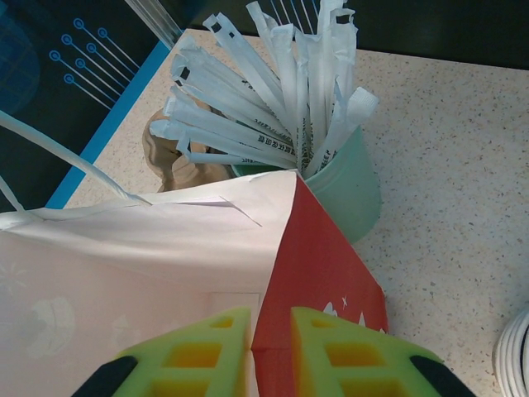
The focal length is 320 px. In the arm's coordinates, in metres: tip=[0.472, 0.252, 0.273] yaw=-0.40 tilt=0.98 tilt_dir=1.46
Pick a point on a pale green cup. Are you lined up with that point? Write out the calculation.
Pale green cup: pixel (345, 188)
Spot straight below the gripper: (273, 322)
Gap right in the image: about 0.006 m
Gap up in the image: about 0.114 m
Image right, in the arm's axes = (cos(yaw), sin(yaw)) = (cos(-0.40), sin(-0.40)) = (0.921, -0.389)
Image up, in the arm's axes = (-sin(yaw), cos(yaw)) = (0.389, 0.921)
Move = gap right * image right + gap up * image up = 0.006 * (0.921, -0.389) + 0.114 * (0.389, 0.921) = (0.050, 0.103) m
New position = tip + move = (0.472, 0.252) + (0.050, 0.103) = (0.522, 0.355) m
Distance to move = sqrt(0.050^2 + 0.103^2) = 0.114 m
Lined up (within 0.02 m)? 0.114 >= 0.02, so no
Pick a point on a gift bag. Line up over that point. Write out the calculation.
Gift bag: pixel (100, 279)
Spot straight below the gripper: (273, 322)
Gap right in the image: about -0.170 m
Gap up in the image: about 0.045 m
Image right, in the arm's axes = (cos(yaw), sin(yaw)) = (cos(-0.40), sin(-0.40)) = (0.921, -0.389)
Image up, in the arm's axes = (-sin(yaw), cos(yaw)) = (0.389, 0.921)
Move = gap right * image right + gap up * image up = -0.170 * (0.921, -0.389) + 0.045 * (0.389, 0.921) = (-0.139, 0.108) m
New position = tip + move = (0.472, 0.252) + (-0.139, 0.108) = (0.333, 0.360) m
Distance to move = sqrt((-0.139)^2 + 0.108^2) = 0.176 m
Lined up before moving (within 0.02 m)? 0.176 >= 0.02, so no
